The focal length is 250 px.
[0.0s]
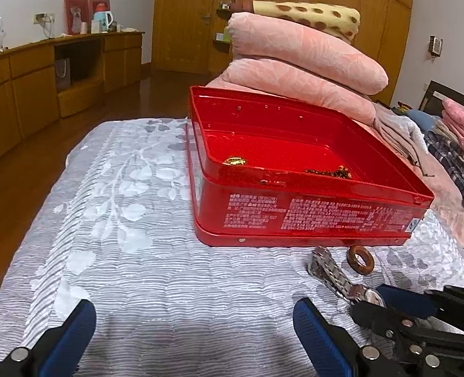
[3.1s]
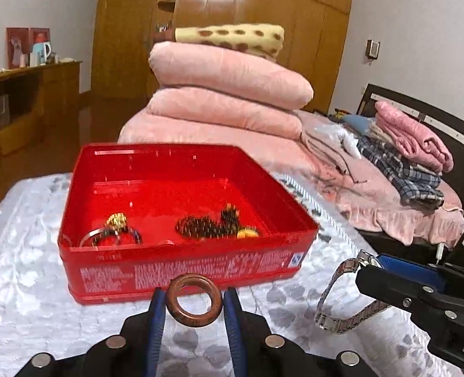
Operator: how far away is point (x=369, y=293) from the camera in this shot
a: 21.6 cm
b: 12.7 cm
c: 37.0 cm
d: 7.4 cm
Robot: b
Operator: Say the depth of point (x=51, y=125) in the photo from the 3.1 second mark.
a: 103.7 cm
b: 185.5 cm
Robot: b
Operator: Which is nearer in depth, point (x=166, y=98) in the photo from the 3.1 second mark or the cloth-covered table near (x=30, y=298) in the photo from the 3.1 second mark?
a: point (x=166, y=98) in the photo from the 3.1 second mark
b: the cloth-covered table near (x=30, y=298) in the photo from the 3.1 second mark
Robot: b
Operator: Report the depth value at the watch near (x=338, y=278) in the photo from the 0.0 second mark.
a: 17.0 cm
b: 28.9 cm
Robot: a
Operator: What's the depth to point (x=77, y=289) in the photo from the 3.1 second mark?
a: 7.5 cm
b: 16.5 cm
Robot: b
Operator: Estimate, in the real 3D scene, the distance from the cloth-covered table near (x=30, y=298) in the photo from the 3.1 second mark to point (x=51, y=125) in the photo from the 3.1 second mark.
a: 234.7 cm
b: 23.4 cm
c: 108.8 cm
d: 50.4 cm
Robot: a
